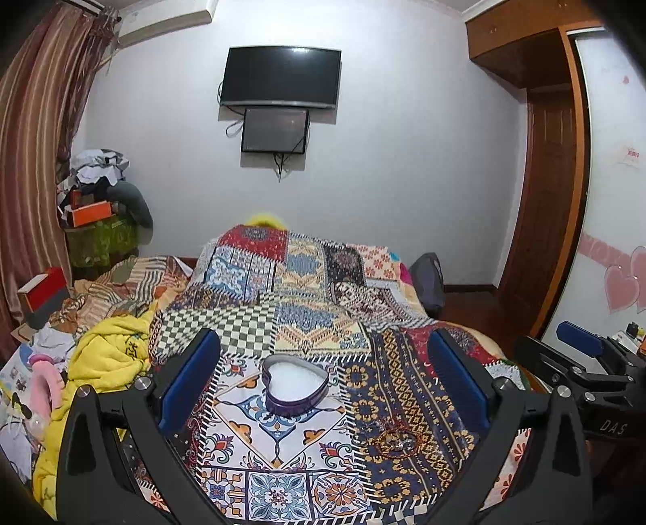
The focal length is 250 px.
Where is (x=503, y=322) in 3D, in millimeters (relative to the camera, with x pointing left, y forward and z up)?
(-1473, 1606, -512)

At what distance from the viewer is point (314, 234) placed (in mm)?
1690

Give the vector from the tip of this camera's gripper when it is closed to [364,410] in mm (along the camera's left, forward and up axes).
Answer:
(-59, 183, -185)

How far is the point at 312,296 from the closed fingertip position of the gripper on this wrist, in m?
0.61

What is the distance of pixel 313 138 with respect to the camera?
1442mm

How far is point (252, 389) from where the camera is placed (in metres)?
0.32

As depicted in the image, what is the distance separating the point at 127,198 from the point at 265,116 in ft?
3.42

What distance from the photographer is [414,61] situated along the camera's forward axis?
4.152ft

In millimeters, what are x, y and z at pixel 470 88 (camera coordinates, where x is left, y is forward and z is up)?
(-1166, 1354, 1365)

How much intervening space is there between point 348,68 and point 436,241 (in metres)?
1.43

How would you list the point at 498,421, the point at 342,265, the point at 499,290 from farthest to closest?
the point at 499,290
the point at 342,265
the point at 498,421

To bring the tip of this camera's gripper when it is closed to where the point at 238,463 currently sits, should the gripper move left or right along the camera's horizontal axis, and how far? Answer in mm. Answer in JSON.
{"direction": "left", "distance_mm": 98}

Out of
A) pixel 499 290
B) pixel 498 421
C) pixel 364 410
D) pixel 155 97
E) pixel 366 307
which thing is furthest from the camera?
pixel 499 290

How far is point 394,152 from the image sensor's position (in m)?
1.52

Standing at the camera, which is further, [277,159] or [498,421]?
[277,159]

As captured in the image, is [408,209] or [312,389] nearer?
[312,389]

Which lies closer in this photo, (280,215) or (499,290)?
(280,215)

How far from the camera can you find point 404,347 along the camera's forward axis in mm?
434

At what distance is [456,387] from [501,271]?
248.1 centimetres

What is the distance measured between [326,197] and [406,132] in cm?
73.2

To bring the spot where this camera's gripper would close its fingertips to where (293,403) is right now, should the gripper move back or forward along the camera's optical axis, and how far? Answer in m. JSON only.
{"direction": "forward", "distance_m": 0.153}

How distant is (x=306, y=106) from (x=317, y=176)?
1.544 ft

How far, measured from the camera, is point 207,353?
0.315 feet

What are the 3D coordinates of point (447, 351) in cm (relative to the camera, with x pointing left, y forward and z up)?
(-5.2, 9.1, -3.9)

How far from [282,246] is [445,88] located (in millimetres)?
1684

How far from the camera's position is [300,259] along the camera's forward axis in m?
0.88

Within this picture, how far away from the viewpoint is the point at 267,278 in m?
0.78
